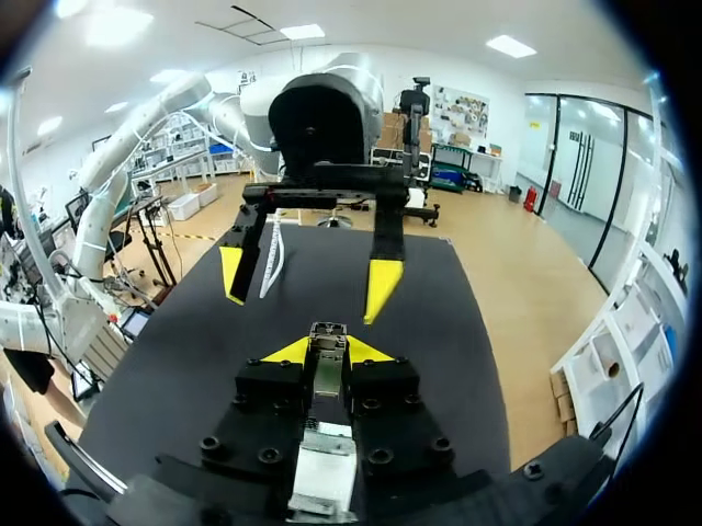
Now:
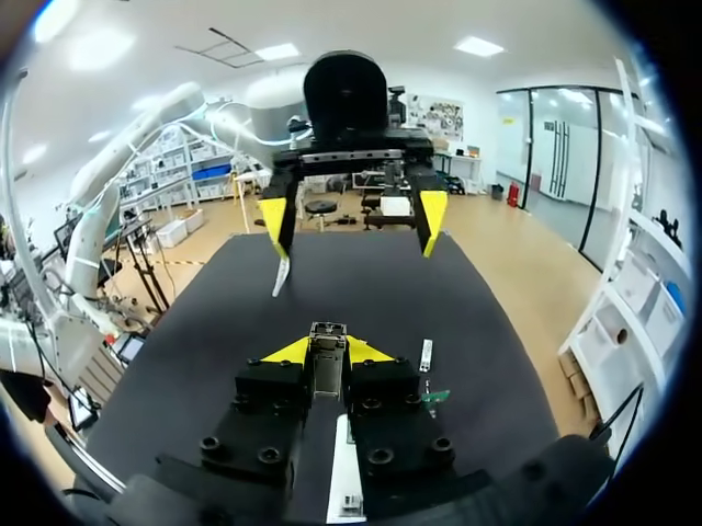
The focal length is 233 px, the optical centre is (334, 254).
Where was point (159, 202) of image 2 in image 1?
[175, 173]
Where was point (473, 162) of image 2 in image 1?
[493, 161]
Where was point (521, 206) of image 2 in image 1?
[537, 212]
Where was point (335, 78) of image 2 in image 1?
[301, 113]
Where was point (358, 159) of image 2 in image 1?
[326, 198]
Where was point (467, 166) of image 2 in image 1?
[488, 164]
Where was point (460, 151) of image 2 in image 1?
[481, 148]
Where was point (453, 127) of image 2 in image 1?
[477, 123]
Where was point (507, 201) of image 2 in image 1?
[523, 204]
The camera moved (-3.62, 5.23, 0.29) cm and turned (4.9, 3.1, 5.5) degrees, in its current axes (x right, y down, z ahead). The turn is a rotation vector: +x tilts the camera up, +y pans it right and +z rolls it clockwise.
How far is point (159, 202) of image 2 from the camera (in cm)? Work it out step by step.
In image 1: (175, 173)
Lens distortion: too large to triangulate
Estimated depth ≈ 415.2 cm
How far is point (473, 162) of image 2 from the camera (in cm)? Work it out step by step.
In image 1: (493, 161)
Lens distortion: too large to triangulate
Estimated depth ≈ 370.1 cm
